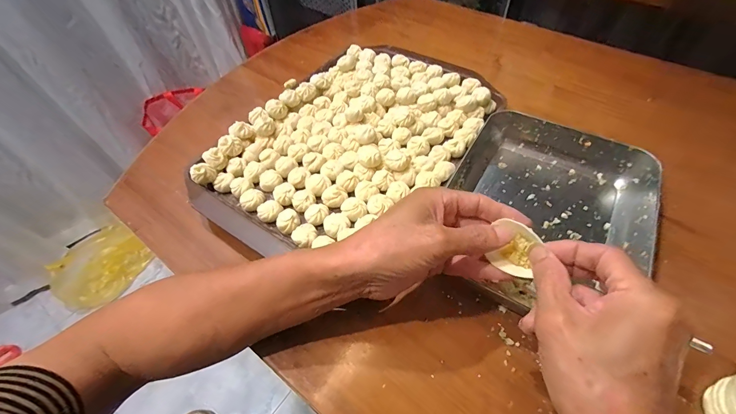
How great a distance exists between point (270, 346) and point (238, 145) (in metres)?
0.255

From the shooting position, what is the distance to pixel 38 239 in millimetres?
1285

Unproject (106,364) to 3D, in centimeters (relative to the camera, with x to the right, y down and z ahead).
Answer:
(-21.1, 12.7, 26.4)

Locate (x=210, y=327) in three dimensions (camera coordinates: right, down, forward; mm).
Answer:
(-126, 96, 262)

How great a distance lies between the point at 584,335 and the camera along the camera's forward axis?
19.0 cm

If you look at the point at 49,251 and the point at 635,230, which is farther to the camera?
the point at 49,251

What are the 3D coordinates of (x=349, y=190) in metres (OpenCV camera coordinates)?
(-0.023, -0.020, 0.397)

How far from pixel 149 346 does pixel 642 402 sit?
33.3 centimetres

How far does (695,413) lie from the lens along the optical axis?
0.266m

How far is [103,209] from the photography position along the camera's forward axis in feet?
4.523

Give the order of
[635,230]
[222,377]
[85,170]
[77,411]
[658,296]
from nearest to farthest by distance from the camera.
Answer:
[658,296], [77,411], [635,230], [222,377], [85,170]

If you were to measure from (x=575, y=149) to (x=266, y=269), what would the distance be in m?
0.400

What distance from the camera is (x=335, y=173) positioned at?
0.407 meters

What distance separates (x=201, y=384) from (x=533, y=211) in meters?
1.109

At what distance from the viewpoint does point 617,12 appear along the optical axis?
26.59 inches

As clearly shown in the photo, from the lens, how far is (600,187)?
40.8 centimetres

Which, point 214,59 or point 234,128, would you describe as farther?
point 214,59

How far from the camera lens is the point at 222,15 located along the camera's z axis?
1314 mm

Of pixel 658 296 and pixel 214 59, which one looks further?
pixel 214 59

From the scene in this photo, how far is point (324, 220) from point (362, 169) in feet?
0.275

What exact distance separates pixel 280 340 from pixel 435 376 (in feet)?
0.484

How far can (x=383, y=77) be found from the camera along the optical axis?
51.2 cm

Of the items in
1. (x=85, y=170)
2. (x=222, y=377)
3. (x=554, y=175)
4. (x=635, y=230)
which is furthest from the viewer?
(x=85, y=170)
